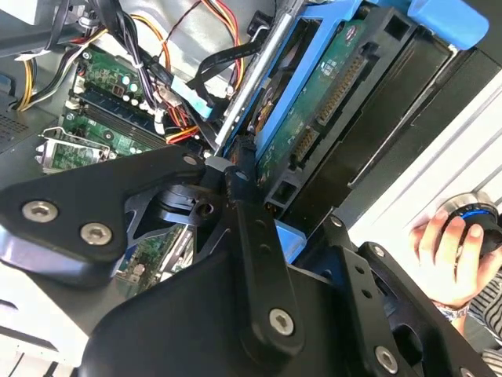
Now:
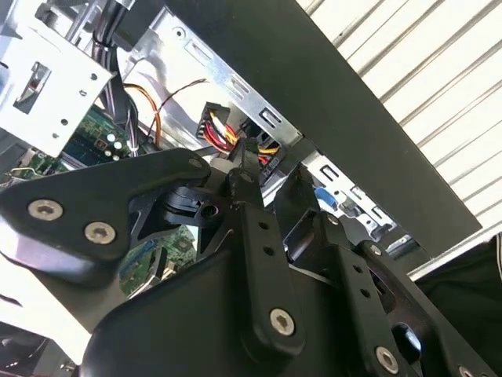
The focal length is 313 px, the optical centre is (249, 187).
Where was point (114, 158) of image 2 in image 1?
[133, 102]
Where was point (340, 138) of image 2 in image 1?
out of view
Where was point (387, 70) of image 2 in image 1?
out of view
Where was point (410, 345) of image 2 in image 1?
on the gripper
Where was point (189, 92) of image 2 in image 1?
[193, 16]
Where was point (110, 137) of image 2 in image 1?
[125, 80]
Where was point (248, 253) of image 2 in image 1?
on the gripper
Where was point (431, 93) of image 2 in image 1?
out of view
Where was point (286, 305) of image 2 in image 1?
on the gripper
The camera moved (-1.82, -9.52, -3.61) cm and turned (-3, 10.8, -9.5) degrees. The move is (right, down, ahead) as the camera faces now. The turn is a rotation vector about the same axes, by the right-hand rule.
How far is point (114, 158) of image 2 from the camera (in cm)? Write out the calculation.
Match in image 1: (133, 102)
Lens distortion: small
With the camera's turn undone = (133, 102) rotated by (3, -10.8, 9.5) degrees = (77, 50)
Disparity in y = 50 − 158 = -108 px
Pixels from centre = 50 − 187 = -137 px
Depth = (focal length × move down − pixels from centre × move ahead) ÷ disparity = (313 × (-9.52) − (-137) × (-3.61)) ÷ (-108) = (-2979.76 − 494.57) ÷ (-108) = -3474.33 ÷ (-108) = 32.2 cm
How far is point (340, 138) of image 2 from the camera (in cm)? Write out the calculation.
Match in image 1: out of view, so can't triangulate
Estimated depth ≈ 15.4 cm
